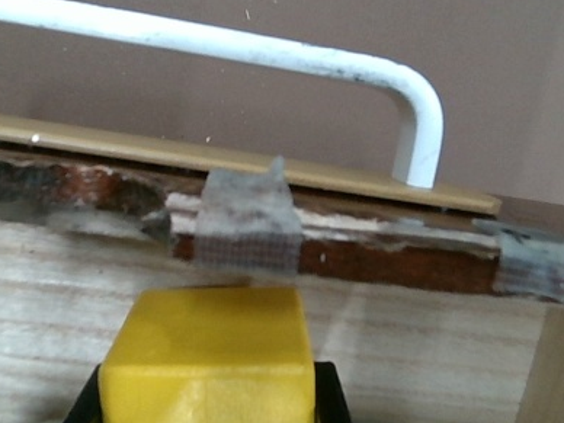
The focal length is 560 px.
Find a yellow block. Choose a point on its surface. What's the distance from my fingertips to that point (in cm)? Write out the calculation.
Where the fingertips would meet: pixel (215, 388), depth ~ 16.4 cm
Yellow block: pixel (208, 367), depth ~ 12.8 cm
Forward = object depth - fingertip depth = 12.8 - 16.4 = -3.6 cm
Right of the fingertips ~ 0.1 cm
Down from the fingertips ~ -1.8 cm
Straight-line distance = sqrt(forward**2 + right**2 + down**2) = sqrt((-3.6)**2 + 0.1**2 + (-1.8)**2) = 4.0 cm
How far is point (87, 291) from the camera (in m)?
0.17
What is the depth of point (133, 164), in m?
0.13
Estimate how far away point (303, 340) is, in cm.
13.9
